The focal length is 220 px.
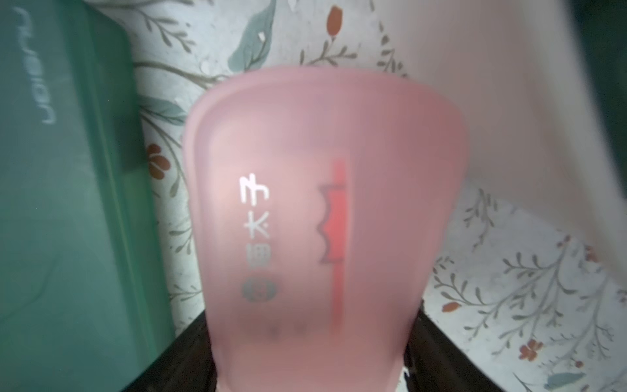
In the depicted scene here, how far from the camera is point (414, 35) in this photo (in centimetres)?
9.0

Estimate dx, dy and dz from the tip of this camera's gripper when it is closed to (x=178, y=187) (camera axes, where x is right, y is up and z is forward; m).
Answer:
(-0.061, 0.052, 0.004)

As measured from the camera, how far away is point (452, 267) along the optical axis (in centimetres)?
12.8

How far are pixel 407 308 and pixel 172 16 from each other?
0.14 m

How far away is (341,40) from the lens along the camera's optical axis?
3.52 inches

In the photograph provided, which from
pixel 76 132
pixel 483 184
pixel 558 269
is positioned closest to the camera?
pixel 76 132

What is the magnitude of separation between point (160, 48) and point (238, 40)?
3.0cm

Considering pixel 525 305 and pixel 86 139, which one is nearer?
pixel 86 139

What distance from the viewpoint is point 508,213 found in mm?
121

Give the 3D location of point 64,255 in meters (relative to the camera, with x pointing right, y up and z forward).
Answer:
(-0.087, -0.021, 0.078)

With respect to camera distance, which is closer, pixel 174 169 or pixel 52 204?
pixel 52 204

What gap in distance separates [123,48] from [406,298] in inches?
5.30

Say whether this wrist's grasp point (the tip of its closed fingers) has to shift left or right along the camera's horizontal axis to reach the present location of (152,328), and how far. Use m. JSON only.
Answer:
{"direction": "left", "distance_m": 0.072}

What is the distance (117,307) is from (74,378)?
0.04m

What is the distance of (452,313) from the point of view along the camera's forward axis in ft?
0.45

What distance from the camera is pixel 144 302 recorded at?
9.3 centimetres

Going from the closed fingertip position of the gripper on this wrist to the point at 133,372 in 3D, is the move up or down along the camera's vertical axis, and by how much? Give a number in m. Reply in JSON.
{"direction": "down", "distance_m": 0.023}

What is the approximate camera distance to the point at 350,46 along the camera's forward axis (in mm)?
90

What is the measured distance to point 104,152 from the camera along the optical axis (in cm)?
7.2

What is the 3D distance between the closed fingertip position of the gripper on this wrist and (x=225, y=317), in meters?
0.04

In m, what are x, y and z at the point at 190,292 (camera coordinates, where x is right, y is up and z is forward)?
(-0.063, -0.049, 0.114)

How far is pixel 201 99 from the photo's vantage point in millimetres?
83

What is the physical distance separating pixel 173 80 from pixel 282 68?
44 mm

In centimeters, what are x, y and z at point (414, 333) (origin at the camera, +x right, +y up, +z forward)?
(3.8, -4.8, 8.0)

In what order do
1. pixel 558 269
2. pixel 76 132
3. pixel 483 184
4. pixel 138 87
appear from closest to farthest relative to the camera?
pixel 76 132
pixel 138 87
pixel 483 184
pixel 558 269
